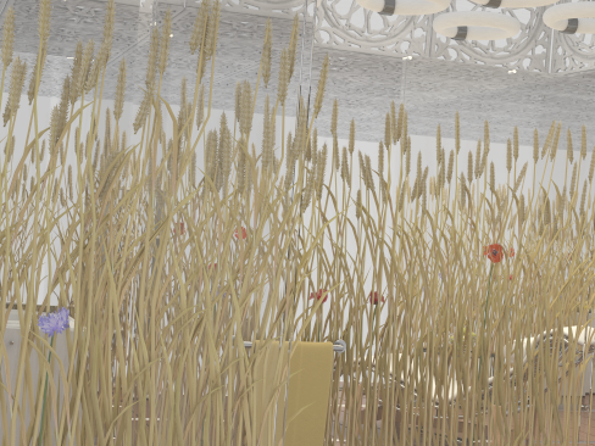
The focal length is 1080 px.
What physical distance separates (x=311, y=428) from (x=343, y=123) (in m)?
1.06

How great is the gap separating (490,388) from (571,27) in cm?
138

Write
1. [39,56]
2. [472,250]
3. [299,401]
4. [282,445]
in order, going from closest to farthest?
1. [39,56]
2. [282,445]
3. [299,401]
4. [472,250]

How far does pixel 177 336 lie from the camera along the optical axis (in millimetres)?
2325

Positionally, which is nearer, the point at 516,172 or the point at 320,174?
the point at 320,174

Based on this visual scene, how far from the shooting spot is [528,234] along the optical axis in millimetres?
4058

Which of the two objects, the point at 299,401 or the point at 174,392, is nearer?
the point at 174,392

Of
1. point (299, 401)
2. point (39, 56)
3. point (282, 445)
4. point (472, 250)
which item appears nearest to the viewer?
point (39, 56)

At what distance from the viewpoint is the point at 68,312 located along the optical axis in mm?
2245

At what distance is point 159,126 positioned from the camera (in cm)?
230

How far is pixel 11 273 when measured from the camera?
2204mm

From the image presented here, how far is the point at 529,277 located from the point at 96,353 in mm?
2214

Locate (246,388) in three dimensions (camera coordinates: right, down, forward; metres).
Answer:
(-0.11, 0.37, 2.38)

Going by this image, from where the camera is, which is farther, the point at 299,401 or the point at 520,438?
the point at 520,438

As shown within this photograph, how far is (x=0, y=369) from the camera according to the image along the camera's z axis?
2.20 metres

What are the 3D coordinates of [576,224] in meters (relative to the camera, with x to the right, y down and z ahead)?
(1.05, 0.01, 4.13)

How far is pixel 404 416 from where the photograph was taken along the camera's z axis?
12.8ft

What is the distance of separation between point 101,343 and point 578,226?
2.39 m

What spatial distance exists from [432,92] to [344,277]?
74 cm

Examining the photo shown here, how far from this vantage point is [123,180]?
2.28 m

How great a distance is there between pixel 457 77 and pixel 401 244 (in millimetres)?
642

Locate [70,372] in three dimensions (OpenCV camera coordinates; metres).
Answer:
(-0.48, 0.31, 2.25)

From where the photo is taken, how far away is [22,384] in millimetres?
2215
